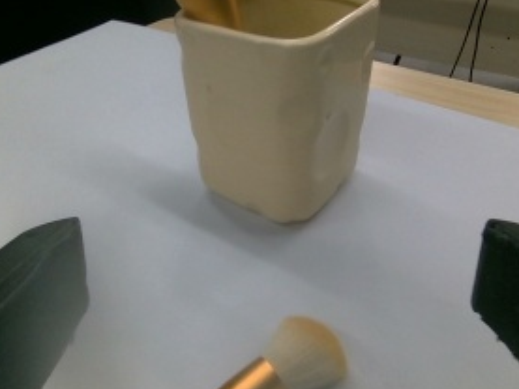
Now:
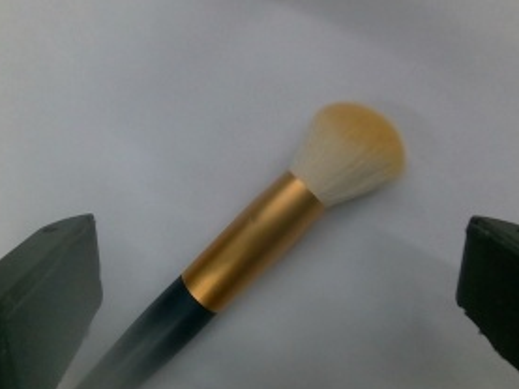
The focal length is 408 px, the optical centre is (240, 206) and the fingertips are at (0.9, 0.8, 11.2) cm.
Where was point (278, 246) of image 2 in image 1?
out of view
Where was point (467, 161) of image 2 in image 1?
[396, 376]
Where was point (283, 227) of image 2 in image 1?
out of view
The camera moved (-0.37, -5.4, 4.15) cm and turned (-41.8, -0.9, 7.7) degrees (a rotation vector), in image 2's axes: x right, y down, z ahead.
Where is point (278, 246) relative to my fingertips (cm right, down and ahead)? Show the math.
Match in image 1: out of view, so can't triangulate
Depth: about 12.2 cm
Right of the camera = (x - centre x) * depth / focal length = (278 - 240) * 12.2 / 408 = 1.1 cm
Down from the camera = (y - centre y) * depth / focal length = (246 - 206) * 12.2 / 408 = 1.2 cm
Offset = (right, down, depth) - fingertips = (1.1, 1.2, 12.2) - (0.9, 0.8, 11.2) = (0.2, 0.4, 1.0) cm
Is that point where the fingertips would close? maybe
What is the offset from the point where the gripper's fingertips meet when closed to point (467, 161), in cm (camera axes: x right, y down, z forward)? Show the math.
Match in image 1: (396, 376)
Lens distortion: small
With the camera's turn undone = (396, 376) rotated by (41.8, 0.9, -7.7) degrees = (403, 41)
Shift in y = 41 - 161 = -120 px
Pixels from centre = 41 - 206 = -165 px
Depth = (focal length * move down - pixels from centre * move ahead) / shift = (408 * (-5.4) - (-165) * 4.15) / (-120) = (-2203.2 - (-684.75)) / (-120) = -1518.45 / (-120) = 12.7 cm
Right of the camera = (x - centre x) * depth / focal length = (467 - 240) * 12.7 / 408 = 7.1 cm
Down from the camera = (y - centre y) * depth / focal length = (161 - 206) * 12.7 / 408 = -1.4 cm
Offset = (right, down, depth) - fingertips = (7.1, -1.4, 12.7) - (0.9, 0.8, 11.2) = (6.2, -2.2, 1.5) cm
Is that point where the fingertips would close? no
